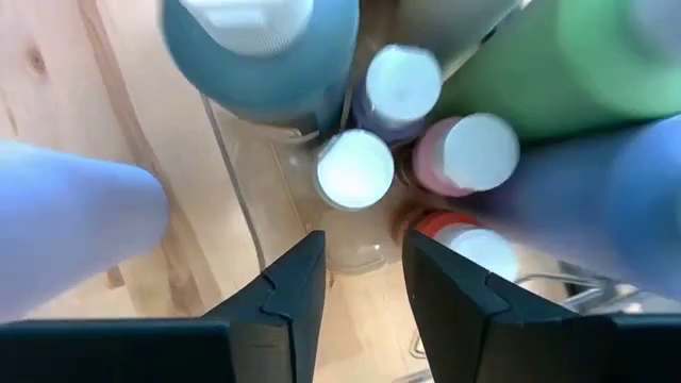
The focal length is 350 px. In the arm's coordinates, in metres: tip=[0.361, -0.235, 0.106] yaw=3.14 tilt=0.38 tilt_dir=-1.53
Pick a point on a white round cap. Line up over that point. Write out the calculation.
White round cap: at (402, 73)
Going straight down, the gripper lands at: (357, 221)
Offset right in the image ≈ 0.012 m
Offset up in the image ≈ 0.060 m
Image right, in the arm's axes = (cos(yaw), sin(yaw)) = (cos(3.14), sin(3.14)) = (-1.000, 0.002)
Image up, in the arm's axes = (-sin(yaw), cos(yaw)) = (-0.002, -1.000)
Move = offset right * image right + offset up * image up = 0.012 * (-1.000, 0.002) + 0.060 * (-0.002, -1.000) = (-0.012, -0.060) m
Target = tip + move = (0.361, -0.235) + (-0.012, -0.060) = (0.349, -0.295) m
Distance to move = sqrt((-0.012)^2 + (-0.060)^2) = 0.061 m
Already lined up (within 0.02 m)? 0.061 >= 0.02, so no
